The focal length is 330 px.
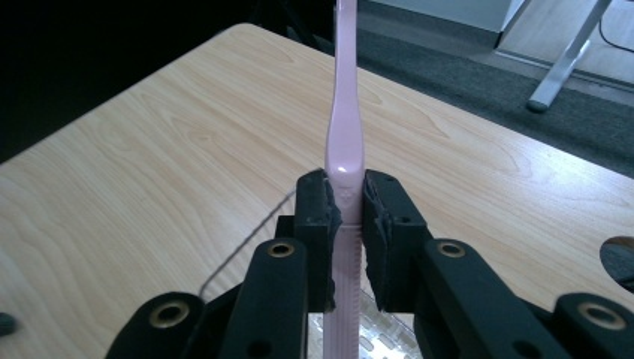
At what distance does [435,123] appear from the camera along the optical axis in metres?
0.35

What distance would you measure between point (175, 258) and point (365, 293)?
0.539 feet

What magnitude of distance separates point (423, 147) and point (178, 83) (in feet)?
1.07

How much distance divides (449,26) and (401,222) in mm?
1687

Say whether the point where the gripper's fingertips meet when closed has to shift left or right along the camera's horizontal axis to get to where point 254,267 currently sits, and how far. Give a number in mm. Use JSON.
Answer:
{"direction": "left", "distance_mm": 21}

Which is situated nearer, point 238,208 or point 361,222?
point 361,222

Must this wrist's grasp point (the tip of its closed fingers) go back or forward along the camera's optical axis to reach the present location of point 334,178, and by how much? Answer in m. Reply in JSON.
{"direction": "back", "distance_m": 0.019}

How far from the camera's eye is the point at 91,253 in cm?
29.2

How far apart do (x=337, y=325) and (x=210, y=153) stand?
0.29 metres

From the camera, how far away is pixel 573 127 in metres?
1.11

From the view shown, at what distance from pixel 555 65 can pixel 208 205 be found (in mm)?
1491

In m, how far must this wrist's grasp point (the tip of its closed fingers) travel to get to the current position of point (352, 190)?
0.02

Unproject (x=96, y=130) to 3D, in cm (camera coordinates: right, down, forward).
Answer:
(-26.8, -5.9, 39.3)

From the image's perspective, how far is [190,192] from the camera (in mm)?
323

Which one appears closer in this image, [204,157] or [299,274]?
[299,274]

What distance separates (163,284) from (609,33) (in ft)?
6.20

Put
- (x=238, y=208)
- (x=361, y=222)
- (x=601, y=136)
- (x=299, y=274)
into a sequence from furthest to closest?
1. (x=601, y=136)
2. (x=238, y=208)
3. (x=361, y=222)
4. (x=299, y=274)

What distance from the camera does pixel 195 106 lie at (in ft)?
1.32

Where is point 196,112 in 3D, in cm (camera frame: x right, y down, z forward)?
(-14.6, -8.1, 39.5)

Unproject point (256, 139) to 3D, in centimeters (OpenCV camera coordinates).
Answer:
(-6.6, -4.3, 35.8)

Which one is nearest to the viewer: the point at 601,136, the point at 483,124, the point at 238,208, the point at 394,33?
the point at 238,208

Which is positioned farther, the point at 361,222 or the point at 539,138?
the point at 539,138

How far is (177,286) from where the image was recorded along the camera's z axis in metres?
0.27

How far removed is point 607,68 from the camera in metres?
1.26

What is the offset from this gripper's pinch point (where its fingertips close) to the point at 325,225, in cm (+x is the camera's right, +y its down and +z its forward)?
(-0.7, 0.4, -3.9)

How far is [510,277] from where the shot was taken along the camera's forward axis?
0.24 meters

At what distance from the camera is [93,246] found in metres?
0.30
